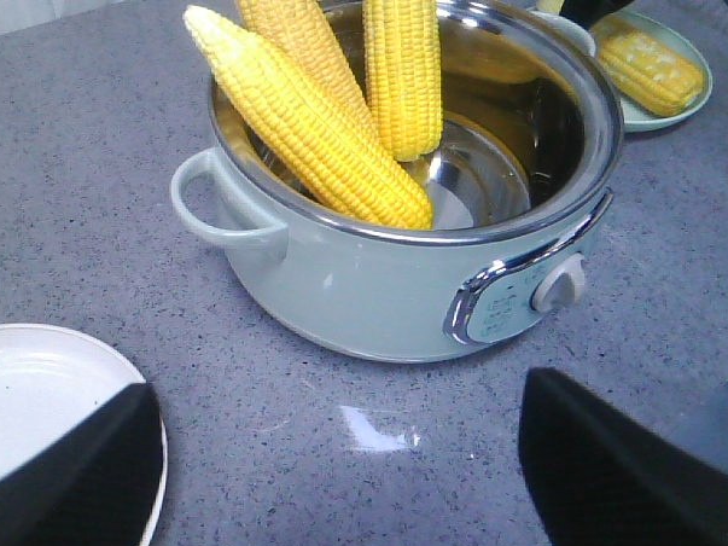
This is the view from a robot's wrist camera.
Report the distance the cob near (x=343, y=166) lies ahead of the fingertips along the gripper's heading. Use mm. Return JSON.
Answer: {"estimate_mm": 236}
